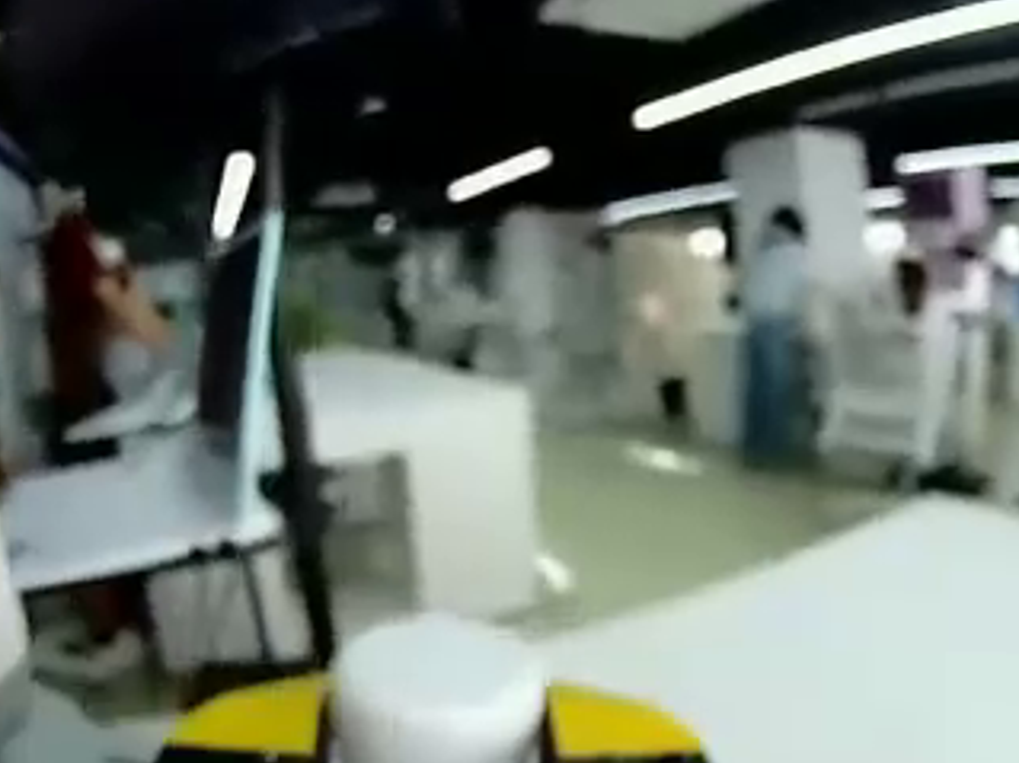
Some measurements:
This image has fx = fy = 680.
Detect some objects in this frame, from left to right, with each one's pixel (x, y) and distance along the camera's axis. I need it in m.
- white desk: [461, 442]; 1.991 m
- white ceiling light: [519, 167]; 5.327 m
- white ceiling light: [697, 196]; 5.068 m
- white chair: [873, 359]; 2.289 m

